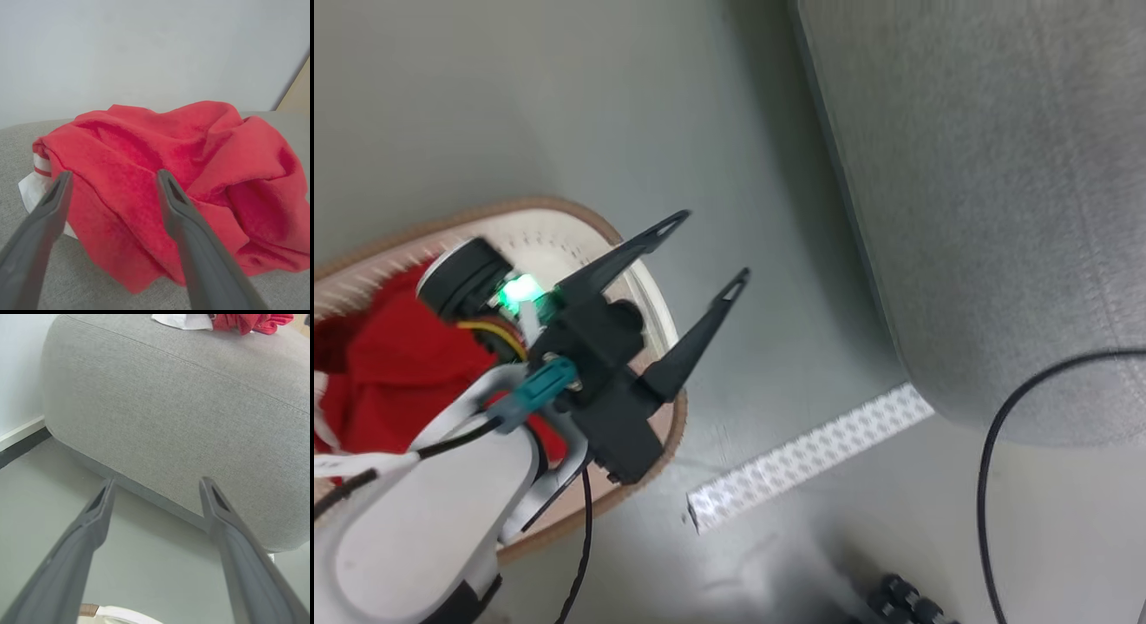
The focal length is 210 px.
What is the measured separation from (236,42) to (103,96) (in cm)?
38.6

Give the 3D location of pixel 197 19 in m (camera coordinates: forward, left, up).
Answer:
(0.493, -0.090, 0.294)

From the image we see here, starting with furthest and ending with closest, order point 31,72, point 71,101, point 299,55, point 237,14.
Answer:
point 299,55, point 237,14, point 71,101, point 31,72

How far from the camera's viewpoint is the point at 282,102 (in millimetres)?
903

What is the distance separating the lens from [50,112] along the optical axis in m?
0.413

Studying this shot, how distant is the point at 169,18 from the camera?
45.4cm

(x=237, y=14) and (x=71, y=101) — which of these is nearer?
(x=71, y=101)

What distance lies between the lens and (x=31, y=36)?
32.4 cm

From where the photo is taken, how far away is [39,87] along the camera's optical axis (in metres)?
0.374

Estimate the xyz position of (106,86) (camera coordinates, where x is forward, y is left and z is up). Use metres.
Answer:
(0.462, 0.106, 0.150)

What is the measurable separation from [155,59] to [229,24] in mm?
206

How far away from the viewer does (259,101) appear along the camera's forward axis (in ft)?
2.894

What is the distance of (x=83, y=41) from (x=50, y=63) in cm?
7.4

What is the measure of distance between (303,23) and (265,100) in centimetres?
26.5

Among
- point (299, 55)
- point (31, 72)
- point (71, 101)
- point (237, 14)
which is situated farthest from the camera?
point (299, 55)

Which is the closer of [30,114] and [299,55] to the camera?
[30,114]

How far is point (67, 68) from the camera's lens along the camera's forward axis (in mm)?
388

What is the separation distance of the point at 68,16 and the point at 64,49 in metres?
0.051

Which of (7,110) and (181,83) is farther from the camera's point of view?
(181,83)

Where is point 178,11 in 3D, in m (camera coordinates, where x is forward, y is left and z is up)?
(0.457, -0.047, 0.292)

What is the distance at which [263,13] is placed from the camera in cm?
58.5

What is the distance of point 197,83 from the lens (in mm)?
612

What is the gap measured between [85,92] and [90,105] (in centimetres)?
3.0
